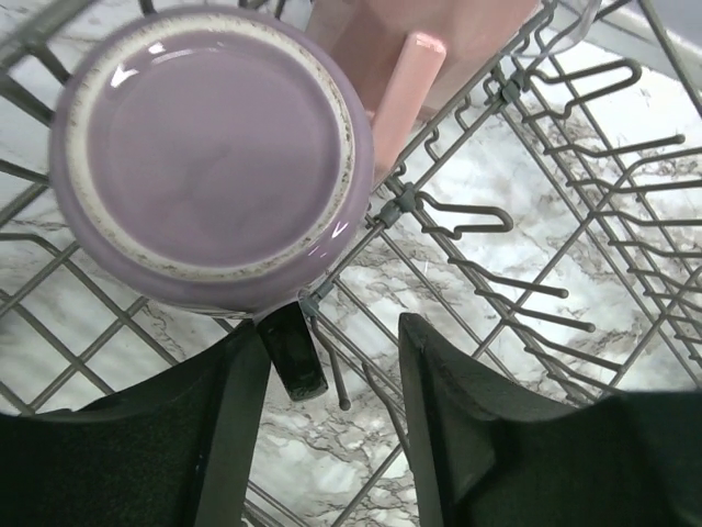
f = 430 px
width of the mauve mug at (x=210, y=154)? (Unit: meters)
0.077 meters

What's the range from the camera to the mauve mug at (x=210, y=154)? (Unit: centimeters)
11.0 centimeters

